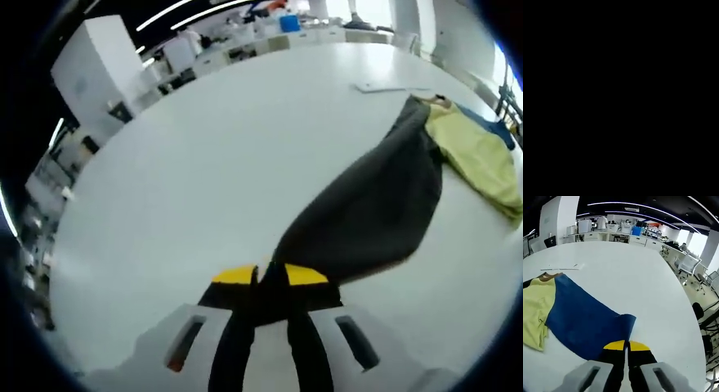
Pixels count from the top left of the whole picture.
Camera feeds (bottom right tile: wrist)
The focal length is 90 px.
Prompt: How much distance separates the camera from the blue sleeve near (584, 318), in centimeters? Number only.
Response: 16.7

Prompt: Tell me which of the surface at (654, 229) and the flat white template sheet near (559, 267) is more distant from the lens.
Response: surface at (654, 229)

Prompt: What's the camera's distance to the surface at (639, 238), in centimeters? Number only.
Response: 169.7

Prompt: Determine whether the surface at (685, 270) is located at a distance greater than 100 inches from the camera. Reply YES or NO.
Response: NO.

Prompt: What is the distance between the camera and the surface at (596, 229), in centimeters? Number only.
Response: 195.7

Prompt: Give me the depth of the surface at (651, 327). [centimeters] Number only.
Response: 16.8

